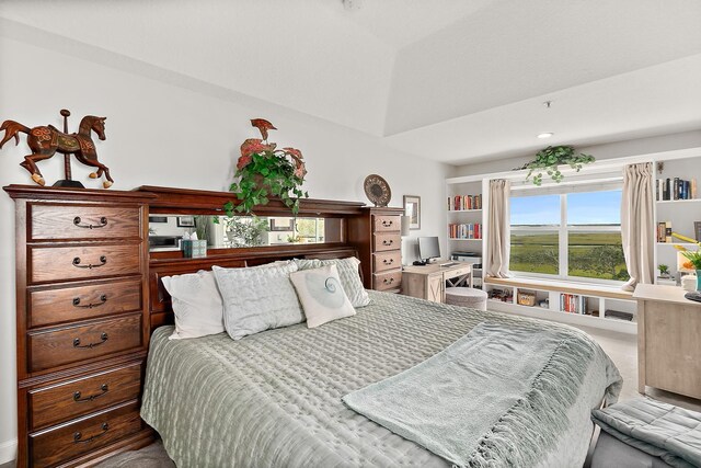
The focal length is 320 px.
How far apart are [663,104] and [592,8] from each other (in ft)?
4.59

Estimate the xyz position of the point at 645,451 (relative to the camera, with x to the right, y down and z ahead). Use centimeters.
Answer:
(109, 80, 116)

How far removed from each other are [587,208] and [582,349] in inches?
141

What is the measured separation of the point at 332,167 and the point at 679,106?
314 cm

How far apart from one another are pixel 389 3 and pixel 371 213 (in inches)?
68.1

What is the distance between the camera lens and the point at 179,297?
6.07 feet

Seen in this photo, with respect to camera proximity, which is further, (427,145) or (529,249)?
(529,249)

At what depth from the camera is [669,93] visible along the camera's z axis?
2.48m

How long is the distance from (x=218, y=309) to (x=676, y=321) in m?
3.23

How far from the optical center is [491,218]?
4875mm

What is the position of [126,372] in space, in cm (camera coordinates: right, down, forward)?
(-128, 79, 180)

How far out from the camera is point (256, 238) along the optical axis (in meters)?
2.65

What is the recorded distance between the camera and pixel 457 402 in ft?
3.58

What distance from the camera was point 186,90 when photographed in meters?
2.36

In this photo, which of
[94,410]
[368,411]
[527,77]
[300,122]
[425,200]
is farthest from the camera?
[425,200]

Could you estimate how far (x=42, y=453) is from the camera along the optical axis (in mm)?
1551

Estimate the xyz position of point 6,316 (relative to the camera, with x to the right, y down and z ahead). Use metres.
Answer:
(-1.91, 0.46, 1.75)

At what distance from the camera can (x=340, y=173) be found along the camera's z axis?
3.46m

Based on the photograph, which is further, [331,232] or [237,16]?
[331,232]

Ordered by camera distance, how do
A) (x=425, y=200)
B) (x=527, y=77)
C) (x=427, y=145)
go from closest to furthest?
(x=527, y=77)
(x=427, y=145)
(x=425, y=200)

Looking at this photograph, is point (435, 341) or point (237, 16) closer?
point (435, 341)

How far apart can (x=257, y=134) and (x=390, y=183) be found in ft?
6.30

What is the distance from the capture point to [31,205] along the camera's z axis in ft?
4.96
